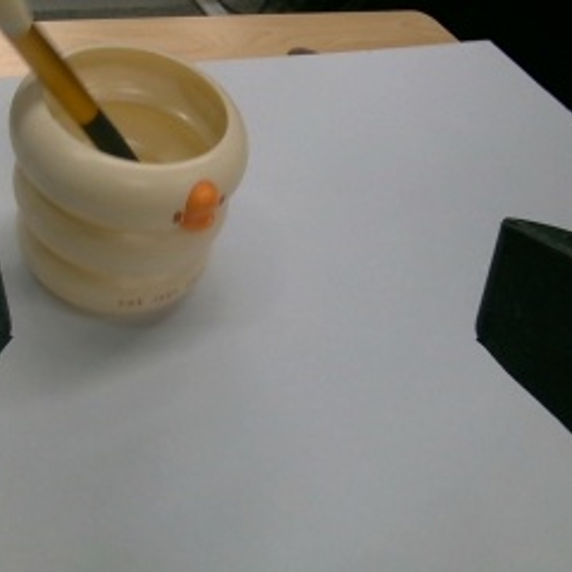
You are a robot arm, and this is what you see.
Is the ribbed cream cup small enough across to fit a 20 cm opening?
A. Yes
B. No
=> A.
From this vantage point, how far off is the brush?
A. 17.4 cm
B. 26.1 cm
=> A.
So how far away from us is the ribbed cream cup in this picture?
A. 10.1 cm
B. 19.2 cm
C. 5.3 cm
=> B.
